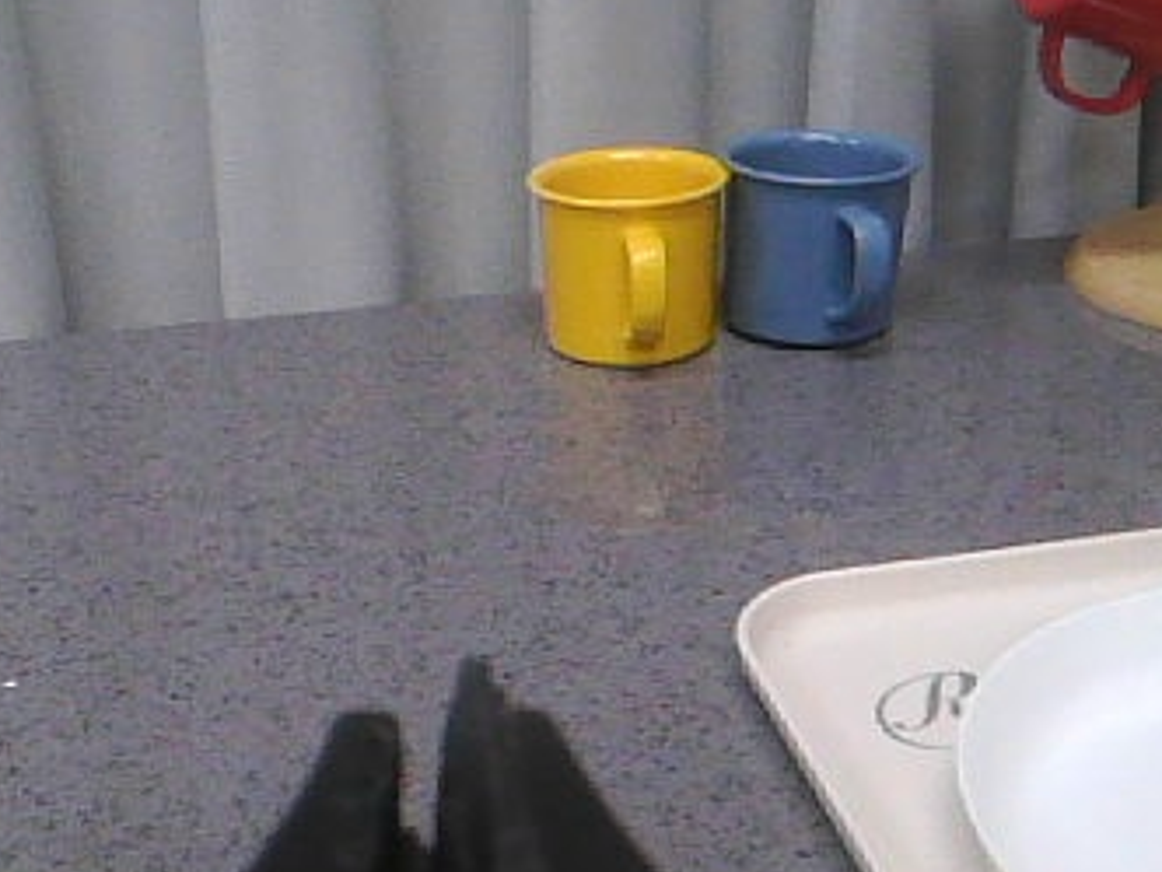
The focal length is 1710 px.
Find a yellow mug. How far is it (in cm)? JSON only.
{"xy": [631, 211], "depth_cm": 62.7}
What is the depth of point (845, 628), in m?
0.470
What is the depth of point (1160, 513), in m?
0.529
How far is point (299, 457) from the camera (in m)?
0.601
